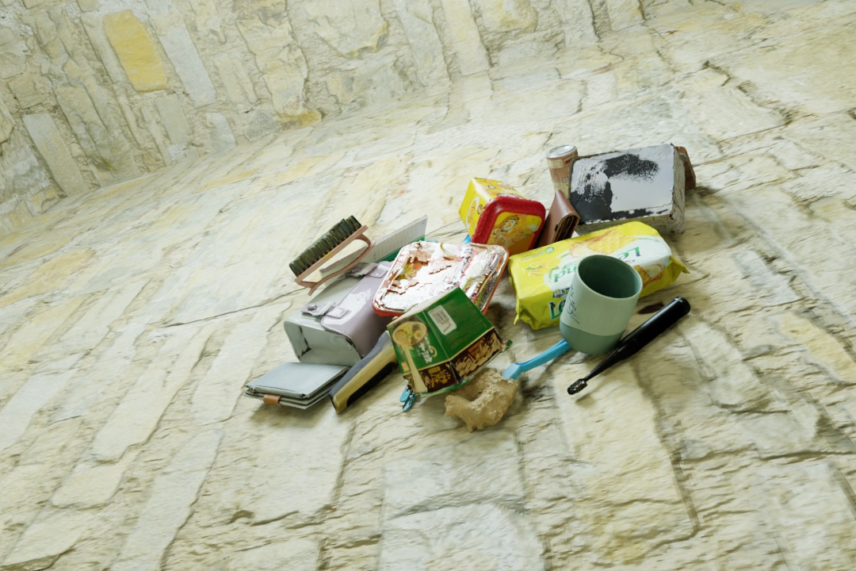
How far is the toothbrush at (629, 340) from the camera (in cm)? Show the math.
Opposite edges: (568, 392), (687, 301)
Actual size across the view ≈ 18.7 cm
Size in the image = √((687 - 568)² + (392 - 301)²) = 150 px
Focal length ≈ 730 px
Depth = focal length · actual size / size in the image = 730 · 18.7 / 150 = 91.0 cm
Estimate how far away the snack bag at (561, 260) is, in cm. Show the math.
Opposite edges: (515, 322), (685, 267)
Actual size across the view ≈ 26.0 cm
Size in the image = √((685 - 515)² + (322 - 267)²) = 179 px
Depth = focal length · actual size / size in the image = 730 · 26.0 / 179 = 106.0 cm
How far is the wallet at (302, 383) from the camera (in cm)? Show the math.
Opposite edges: (244, 393), (349, 369)
Actual size across the view ≈ 15.7 cm
Size in the image = √((349 - 244)² + (393 - 369)²) = 108 px
Depth = focal length · actual size / size in the image = 730 · 15.7 / 108 = 106.1 cm
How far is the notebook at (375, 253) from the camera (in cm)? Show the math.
Opposite edges: (321, 276), (426, 223)
Actual size across the view ≈ 21.0 cm
Size in the image = √((426 - 321)² + (276 - 223)²) = 118 px
Depth = focal length · actual size / size in the image = 730 · 21.0 / 118 = 129.9 cm
